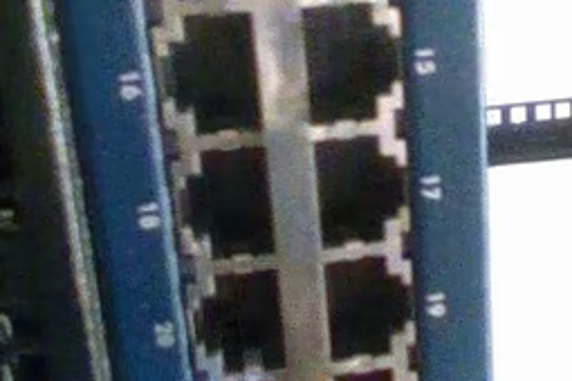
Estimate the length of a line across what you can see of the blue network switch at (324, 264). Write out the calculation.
Real size ≈ 4.3 cm
Endpoints: (99, 273), (483, 258)
Size in pixels = √((483 - 99)² + (273 - 258)²) = 384 px
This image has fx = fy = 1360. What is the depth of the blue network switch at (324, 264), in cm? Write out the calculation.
Distance = focal length · real size / size in pixels = 1360 · 4.3 / 384 = 15.2 cm
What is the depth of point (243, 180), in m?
0.148
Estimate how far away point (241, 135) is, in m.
0.145
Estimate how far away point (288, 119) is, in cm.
14.5
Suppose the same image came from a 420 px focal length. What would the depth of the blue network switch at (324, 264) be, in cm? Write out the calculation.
Distance = focal length · real size / size in pixels = 420 · 4.3 / 384 = 4.7 cm
